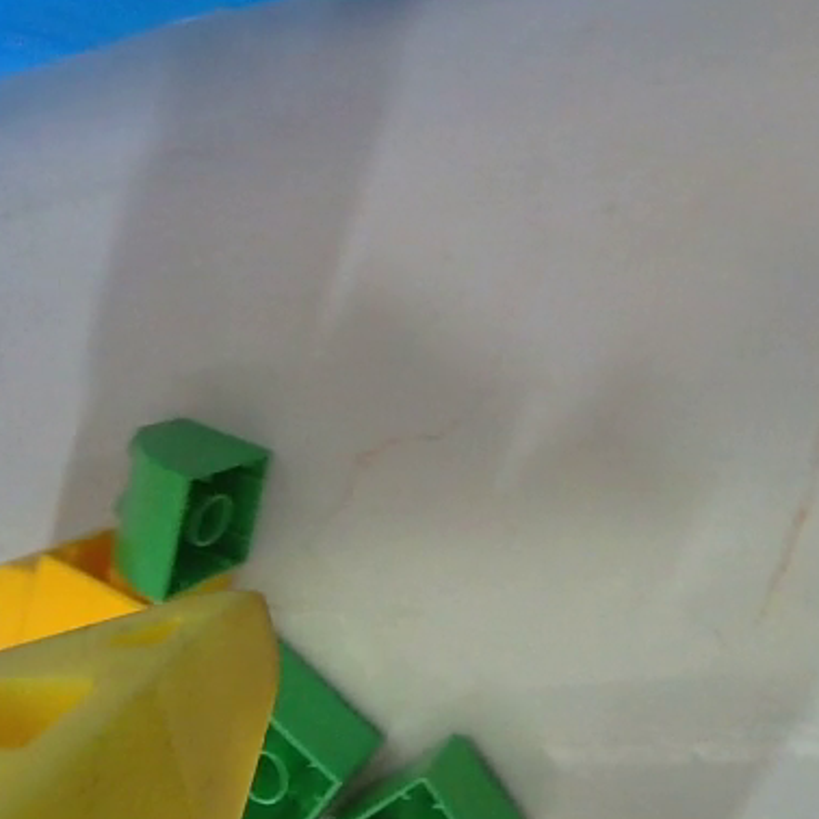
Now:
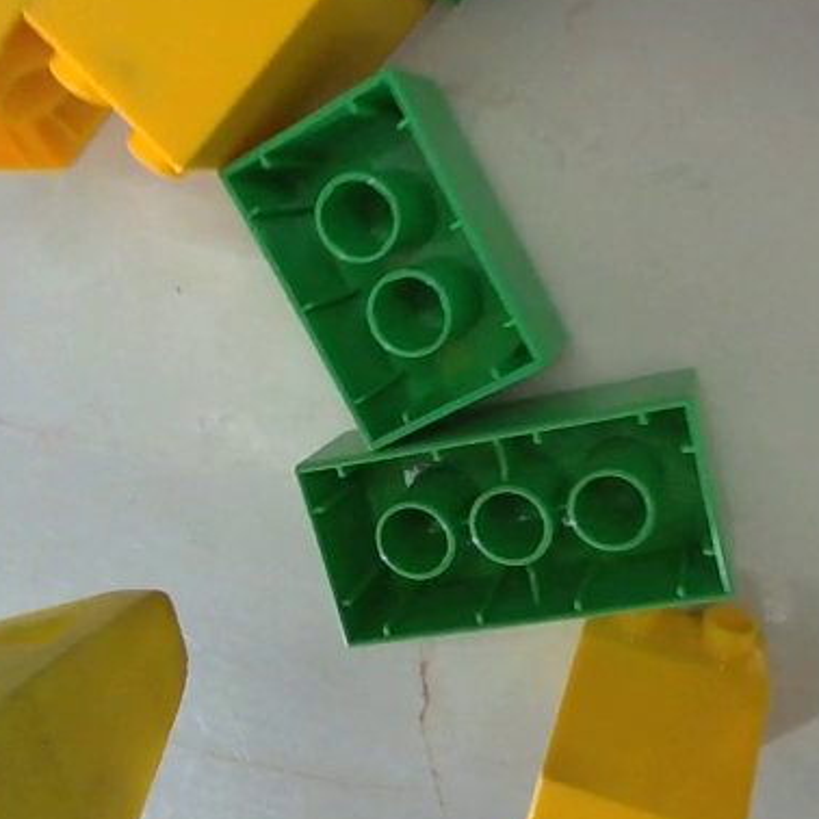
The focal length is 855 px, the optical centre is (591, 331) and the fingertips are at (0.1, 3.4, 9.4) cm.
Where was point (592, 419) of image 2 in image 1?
[382, 804]
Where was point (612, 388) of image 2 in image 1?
[408, 766]
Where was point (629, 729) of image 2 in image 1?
out of view
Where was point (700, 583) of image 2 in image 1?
out of view
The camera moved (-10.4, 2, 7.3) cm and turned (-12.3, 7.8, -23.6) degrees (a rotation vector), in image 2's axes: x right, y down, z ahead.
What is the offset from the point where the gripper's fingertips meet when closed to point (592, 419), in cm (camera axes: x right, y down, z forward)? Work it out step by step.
Same point in image 1: (382, 804)
Lens distortion: small
With the camera's turn undone = (382, 804) rotated by (12.3, -7.8, 23.6) degrees = (143, 471)
Shift in x = 143 − 592 = -449 px
Pixels from centre = 143 − 591 = -448 px
Depth = (focal length × move right − pixels from centre × move ahead) ÷ shift = (855 × (-10.4) − (-448) × 7.3) ÷ (-449) = (-8892 − (-3270.4)) ÷ (-449) = -5621.6 ÷ (-449) = 12.5 cm
Right of the camera = (x − centre x) × depth ÷ focal length = (592 − 591) × 12.5 ÷ 855 = 0.0 cm
Down from the camera = (y − centre y) × depth ÷ focal length = (419 − 331) × 12.5 ÷ 855 = 1.3 cm
From the fingertips = (right, down, depth) − fingertips = (0.0, 1.3, 12.5) − (0.1, 3.4, 9.4) = (-0.1, -2.1, 3.1) cm
Between the fingers? no
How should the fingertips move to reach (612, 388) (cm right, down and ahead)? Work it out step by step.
Same point in image 1: (408, 766)
Lens distortion: small
With the camera's turn undone = (408, 766) rotated by (12.3, -7.8, 23.6) degrees = (181, 448)
Shift in x = 181 − 612 = -431 px
Pixels from centre = 181 − 591 = -410 px
Depth = (focal length × move right − pixels from centre × move ahead) ÷ shift = (855 × (-10.4) − (-410) × 7.3) ÷ (-431) = (-8892 − (-2993)) ÷ (-431) = -5899 ÷ (-431) = 13.7 cm
Right of the camera = (x − centre x) × depth ÷ focal length = (612 − 591) × 13.7 ÷ 855 = 0.3 cm
Down from the camera = (y − centre y) × depth ÷ focal length = (388 − 331) × 13.7 ÷ 855 = 0.9 cm
From the fingertips = (right, down, depth) − fingertips = (0.3, 0.9, 13.7) − (0.1, 3.4, 9.4) = (0.2, -2.5, 4.3) cm
Between the fingers? no
